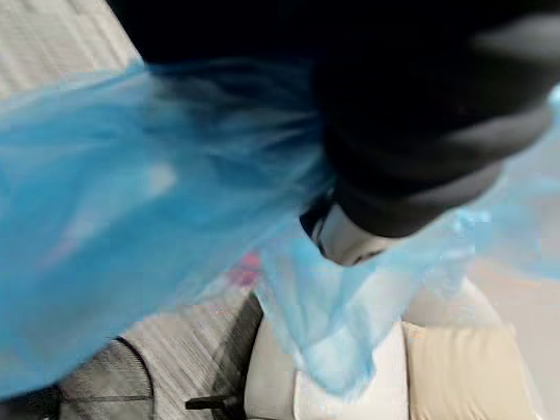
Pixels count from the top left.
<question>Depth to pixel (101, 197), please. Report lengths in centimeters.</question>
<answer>11.2 cm</answer>
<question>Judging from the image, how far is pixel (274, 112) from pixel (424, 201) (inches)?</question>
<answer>2.0 in</answer>
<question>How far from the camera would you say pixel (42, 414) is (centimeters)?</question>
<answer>55.2 cm</answer>
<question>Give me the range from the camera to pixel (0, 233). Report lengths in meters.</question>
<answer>0.107 m</answer>
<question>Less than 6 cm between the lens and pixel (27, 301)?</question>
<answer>nope</answer>
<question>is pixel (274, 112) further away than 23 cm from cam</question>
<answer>nope</answer>
